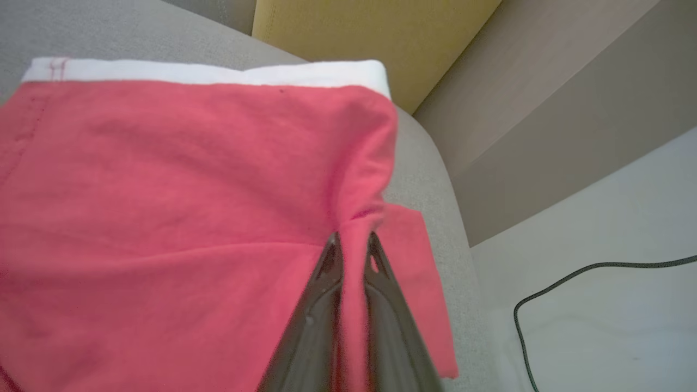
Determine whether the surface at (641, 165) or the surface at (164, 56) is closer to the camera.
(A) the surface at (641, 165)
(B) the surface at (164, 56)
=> B
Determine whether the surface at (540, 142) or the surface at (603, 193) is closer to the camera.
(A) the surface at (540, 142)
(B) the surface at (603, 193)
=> A
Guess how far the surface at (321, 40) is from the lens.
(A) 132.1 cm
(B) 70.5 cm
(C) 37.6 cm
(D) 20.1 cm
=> C
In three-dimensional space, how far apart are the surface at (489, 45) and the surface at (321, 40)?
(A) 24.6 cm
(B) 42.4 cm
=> A
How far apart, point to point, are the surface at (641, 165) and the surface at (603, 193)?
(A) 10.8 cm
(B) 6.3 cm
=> B
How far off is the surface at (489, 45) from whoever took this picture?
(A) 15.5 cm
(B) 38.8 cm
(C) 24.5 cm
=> B
